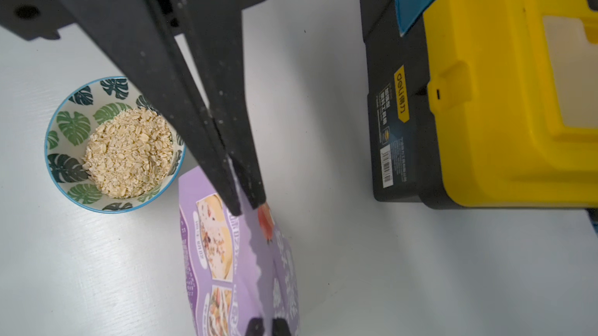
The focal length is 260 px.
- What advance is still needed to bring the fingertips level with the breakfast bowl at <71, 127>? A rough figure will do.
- That'd be 18 centimetres.
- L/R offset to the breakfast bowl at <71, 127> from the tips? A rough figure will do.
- 19 centimetres to the left, more or less.
